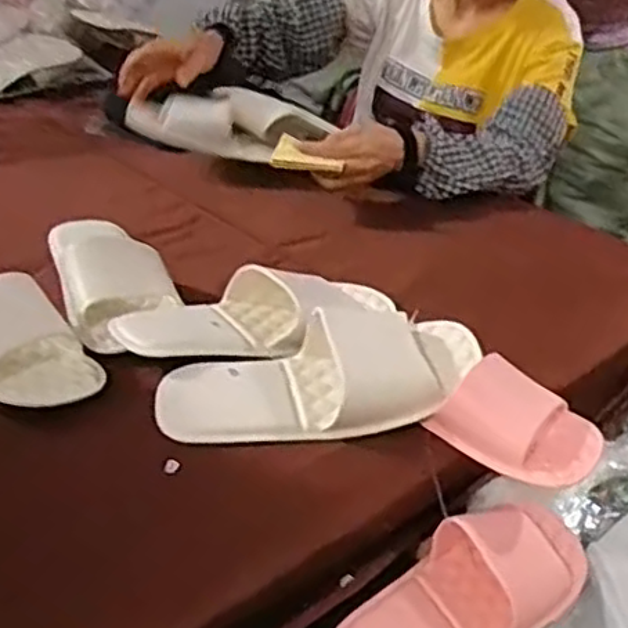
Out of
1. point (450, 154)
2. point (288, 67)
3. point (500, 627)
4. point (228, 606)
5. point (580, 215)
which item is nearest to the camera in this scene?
point (228, 606)

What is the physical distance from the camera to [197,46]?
1.12 metres

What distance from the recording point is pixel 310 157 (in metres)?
0.99

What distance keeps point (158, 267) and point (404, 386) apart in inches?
10.26

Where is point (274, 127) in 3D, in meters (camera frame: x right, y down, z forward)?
(-0.051, -0.240, 1.129)

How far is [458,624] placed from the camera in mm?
627

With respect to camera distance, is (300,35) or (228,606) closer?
(228,606)

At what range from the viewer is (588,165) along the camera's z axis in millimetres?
2581

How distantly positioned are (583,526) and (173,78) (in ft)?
2.36

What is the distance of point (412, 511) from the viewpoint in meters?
0.65

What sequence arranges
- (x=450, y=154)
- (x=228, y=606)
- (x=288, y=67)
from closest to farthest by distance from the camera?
(x=228, y=606)
(x=450, y=154)
(x=288, y=67)

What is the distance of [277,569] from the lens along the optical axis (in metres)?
0.56

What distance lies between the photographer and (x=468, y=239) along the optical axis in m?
0.99

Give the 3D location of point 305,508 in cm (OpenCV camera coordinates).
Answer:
(-0.7, 14.7, 63.1)

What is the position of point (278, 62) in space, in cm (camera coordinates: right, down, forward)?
(-5.2, -37.3, 130.6)

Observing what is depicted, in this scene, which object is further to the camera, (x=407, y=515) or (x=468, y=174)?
(x=468, y=174)

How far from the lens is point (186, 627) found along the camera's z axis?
1.698 feet

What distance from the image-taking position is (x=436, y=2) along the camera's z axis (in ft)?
4.31

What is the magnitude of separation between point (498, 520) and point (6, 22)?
1.02m

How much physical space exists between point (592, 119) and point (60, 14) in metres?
1.63

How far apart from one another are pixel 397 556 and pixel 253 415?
0.16 meters

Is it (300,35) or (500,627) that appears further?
(300,35)

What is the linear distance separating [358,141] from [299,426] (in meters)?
0.44
